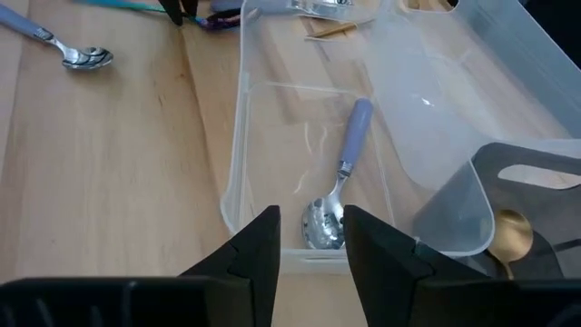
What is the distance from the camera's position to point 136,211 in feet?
0.67

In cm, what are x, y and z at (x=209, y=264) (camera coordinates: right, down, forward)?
(-1.7, 2.1, 6.3)

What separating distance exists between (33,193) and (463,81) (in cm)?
42.4

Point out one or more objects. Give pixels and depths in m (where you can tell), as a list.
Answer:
- clear tub (238, 146)
- silver spoon (335, 194): 0.231 m

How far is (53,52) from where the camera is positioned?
0.26 meters

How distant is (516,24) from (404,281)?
40.5 centimetres

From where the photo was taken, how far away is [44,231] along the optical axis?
18.6 cm

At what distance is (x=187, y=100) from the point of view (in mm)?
261

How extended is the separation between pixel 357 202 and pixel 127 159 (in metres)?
0.18

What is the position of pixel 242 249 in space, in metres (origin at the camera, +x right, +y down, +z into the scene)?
(-0.011, 0.020, 0.070)

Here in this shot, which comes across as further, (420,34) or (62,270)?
(420,34)

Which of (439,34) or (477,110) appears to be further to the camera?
(439,34)

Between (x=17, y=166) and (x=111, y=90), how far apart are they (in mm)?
89

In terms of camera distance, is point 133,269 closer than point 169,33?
Yes

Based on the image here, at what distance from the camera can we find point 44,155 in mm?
212

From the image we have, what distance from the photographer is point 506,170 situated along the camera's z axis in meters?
0.20

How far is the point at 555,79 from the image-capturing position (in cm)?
31.9

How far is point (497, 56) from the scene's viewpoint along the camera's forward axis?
14.74 inches
